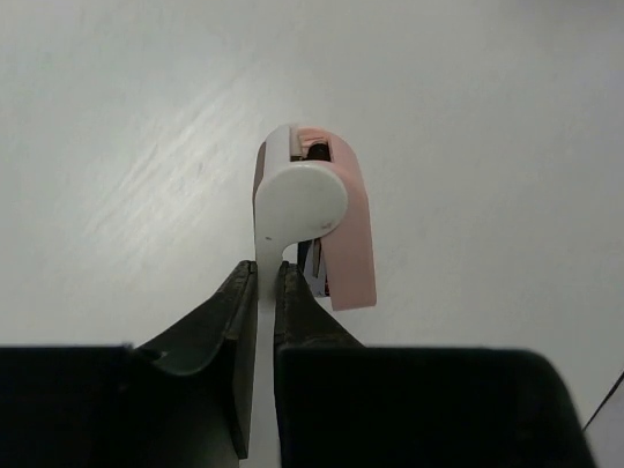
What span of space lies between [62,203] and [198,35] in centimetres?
15.6

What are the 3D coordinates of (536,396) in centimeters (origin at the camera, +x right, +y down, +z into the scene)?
(1.6, 1.1, 3.2)

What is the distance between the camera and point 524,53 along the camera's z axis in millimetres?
385

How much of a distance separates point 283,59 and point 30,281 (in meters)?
0.241

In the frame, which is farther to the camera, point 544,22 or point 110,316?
point 544,22

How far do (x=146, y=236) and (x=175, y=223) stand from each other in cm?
2.2

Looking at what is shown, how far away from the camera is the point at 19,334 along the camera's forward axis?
0.967ft

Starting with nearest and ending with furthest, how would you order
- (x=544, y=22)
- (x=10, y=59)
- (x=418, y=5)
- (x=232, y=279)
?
(x=232, y=279) < (x=10, y=59) < (x=418, y=5) < (x=544, y=22)

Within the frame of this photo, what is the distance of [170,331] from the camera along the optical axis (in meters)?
0.088

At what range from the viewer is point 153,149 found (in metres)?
0.318

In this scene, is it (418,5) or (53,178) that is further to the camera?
(418,5)

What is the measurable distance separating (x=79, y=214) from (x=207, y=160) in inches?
3.82

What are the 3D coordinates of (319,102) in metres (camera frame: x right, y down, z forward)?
(0.006, -0.101, 0.346)

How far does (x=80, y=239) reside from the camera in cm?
30.5

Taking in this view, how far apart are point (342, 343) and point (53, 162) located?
29.6 cm

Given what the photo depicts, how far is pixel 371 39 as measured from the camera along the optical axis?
35.6 centimetres

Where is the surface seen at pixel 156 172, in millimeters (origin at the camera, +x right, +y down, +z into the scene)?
(-111, -44, 318)

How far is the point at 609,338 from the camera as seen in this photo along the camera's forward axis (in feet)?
1.286

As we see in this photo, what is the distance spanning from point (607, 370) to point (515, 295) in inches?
4.09

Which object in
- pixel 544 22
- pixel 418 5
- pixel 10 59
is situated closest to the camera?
pixel 10 59

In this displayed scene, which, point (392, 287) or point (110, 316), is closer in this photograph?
point (110, 316)

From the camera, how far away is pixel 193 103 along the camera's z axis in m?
0.325

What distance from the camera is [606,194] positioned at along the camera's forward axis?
1.302 ft
